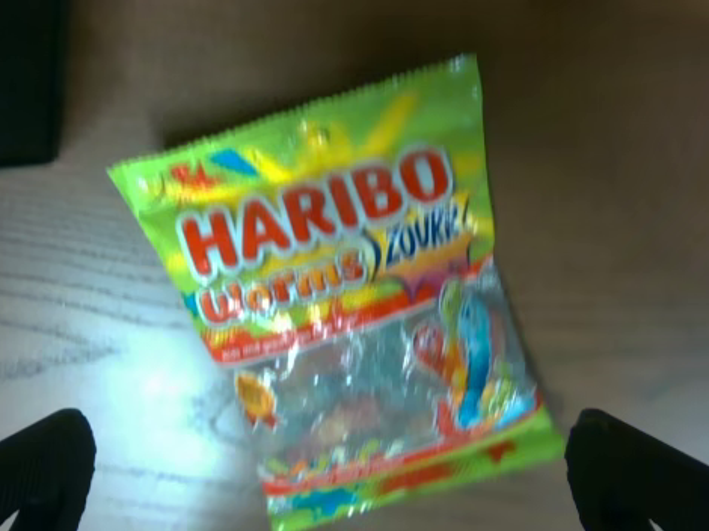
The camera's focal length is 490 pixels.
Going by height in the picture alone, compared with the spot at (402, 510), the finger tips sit higher.
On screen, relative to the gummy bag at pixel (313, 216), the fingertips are lower.
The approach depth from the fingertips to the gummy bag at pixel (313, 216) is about 11 centimetres.
